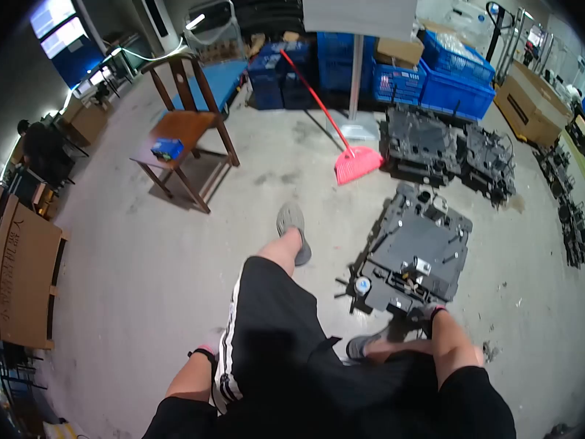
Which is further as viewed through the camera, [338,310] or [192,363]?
[338,310]

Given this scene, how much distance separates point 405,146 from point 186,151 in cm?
104.8

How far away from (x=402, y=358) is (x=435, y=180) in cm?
100.6

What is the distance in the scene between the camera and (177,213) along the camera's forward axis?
118.2 centimetres

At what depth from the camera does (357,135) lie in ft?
4.149

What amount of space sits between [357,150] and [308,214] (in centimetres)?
45.8

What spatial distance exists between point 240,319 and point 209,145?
0.984 m

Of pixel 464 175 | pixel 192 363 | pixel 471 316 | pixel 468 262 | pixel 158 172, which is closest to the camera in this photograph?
pixel 192 363

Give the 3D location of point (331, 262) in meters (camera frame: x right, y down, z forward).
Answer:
(0.174, 0.191, 0.982)

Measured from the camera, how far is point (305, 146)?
1.277 metres

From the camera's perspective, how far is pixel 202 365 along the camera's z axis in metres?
0.449

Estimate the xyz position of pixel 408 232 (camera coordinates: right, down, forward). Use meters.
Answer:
(0.469, 0.047, 0.824)

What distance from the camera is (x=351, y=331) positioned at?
2.792 feet

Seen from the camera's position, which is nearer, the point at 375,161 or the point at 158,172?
the point at 375,161

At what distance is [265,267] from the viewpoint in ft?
1.733

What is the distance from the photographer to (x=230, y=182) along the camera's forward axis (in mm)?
1233

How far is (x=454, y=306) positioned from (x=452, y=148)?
0.829 m

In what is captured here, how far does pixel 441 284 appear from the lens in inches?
28.15

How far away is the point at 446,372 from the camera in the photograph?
11.09 inches

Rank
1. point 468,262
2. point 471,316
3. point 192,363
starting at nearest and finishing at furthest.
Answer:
point 192,363, point 471,316, point 468,262

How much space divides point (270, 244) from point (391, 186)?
75.8cm

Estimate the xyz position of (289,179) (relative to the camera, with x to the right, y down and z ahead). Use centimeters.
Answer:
(-1.5, -21.1, 118.9)
